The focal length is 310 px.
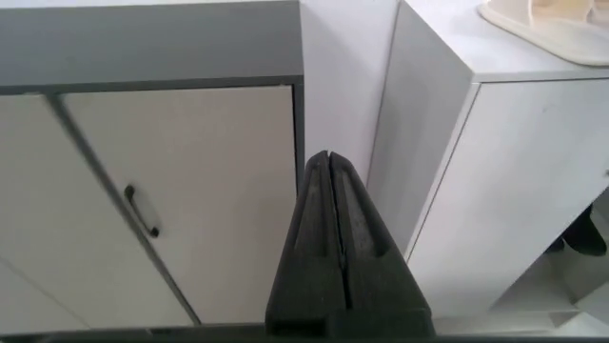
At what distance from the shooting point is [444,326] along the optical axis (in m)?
0.77

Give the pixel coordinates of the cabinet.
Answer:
(181,191)
